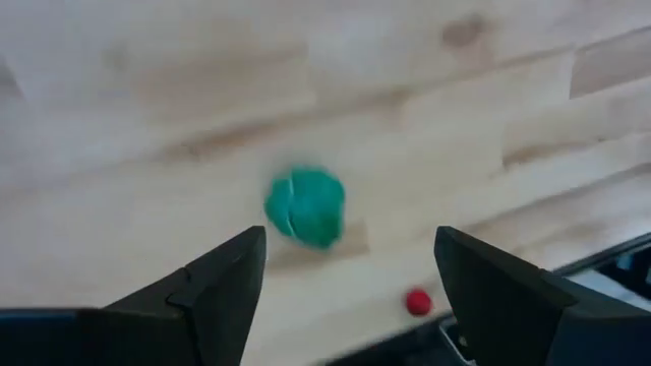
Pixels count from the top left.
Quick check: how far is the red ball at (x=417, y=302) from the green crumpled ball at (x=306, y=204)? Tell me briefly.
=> About 15.9 cm.
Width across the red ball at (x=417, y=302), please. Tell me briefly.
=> About 2.3 cm across.
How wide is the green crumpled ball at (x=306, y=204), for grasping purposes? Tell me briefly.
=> Looks like 5.1 cm.
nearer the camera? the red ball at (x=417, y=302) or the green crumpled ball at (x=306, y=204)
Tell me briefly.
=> Going with the green crumpled ball.
